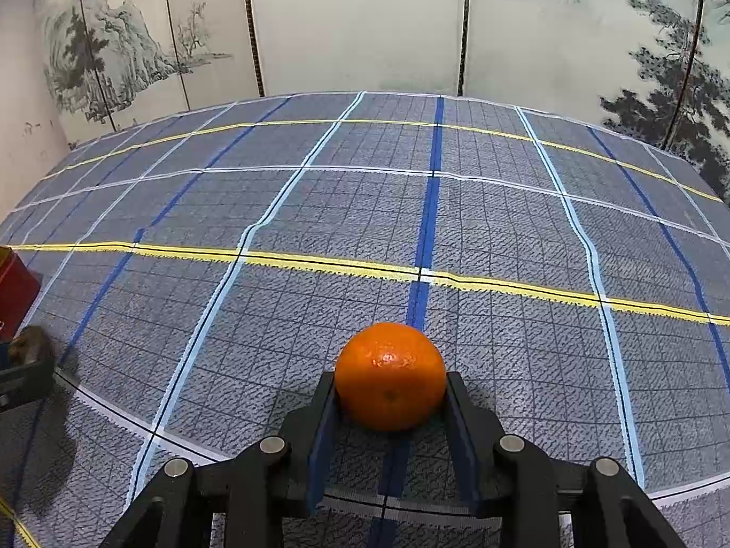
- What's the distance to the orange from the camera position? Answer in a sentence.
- The camera is separated from the orange by 0.098 m.
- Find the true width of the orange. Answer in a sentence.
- The orange has a width of 0.036 m.
